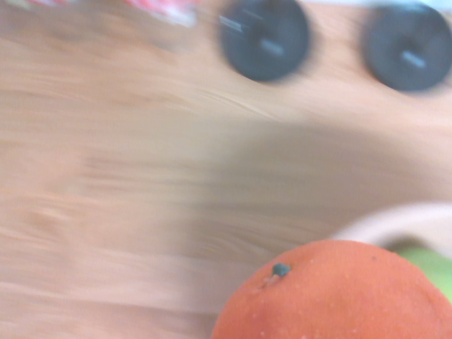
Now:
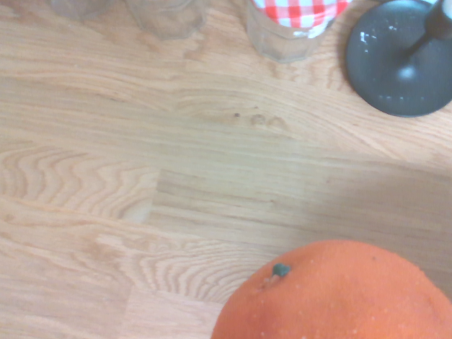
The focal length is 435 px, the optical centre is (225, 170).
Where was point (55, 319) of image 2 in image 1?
[11, 281]
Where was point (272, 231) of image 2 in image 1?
[188, 188]
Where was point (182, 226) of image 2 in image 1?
[113, 193]
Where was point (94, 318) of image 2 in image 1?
[44, 276]
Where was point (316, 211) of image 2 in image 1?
[222, 169]
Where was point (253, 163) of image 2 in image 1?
[168, 136]
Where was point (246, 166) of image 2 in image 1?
[162, 139]
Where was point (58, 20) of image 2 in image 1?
out of view
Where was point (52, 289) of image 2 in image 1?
[7, 256]
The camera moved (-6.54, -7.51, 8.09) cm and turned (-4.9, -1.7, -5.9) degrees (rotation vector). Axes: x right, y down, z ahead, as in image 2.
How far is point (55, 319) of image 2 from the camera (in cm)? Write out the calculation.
In image 1: (11, 281)
Lens distortion: small
With the camera's turn undone = (11, 281) rotated by (4.9, 1.7, 5.9) degrees = (22, 220)
Parallax in y = 220 - 319 = -99 px
Pixels from centre = 220 - 170 = 50 px
Depth = (focal length * move down - pixels from centre * move ahead) / parallax = (435 * (-7.51) - 50 * 8.09) / (-99) = (-3266.85 - 404.5) / (-99) = -3671.35 / (-99) = 37.1 cm
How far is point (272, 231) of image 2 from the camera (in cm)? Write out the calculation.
In image 1: (188, 188)
Lens distortion: small
With the camera's turn undone = (188, 188) rotated by (4.9, 1.7, 5.9) degrees = (201, 148)
Parallax in y = 148 - 231 = -83 px
Pixels from centre = 148 - 170 = -22 px
Depth = (focal length * move down - pixels from centre * move ahead) / parallax = (435 * (-7.51) - (-22) * 8.09) / (-83) = (-3266.85 - (-177.98)) / (-83) = -3088.87 / (-83) = 37.2 cm
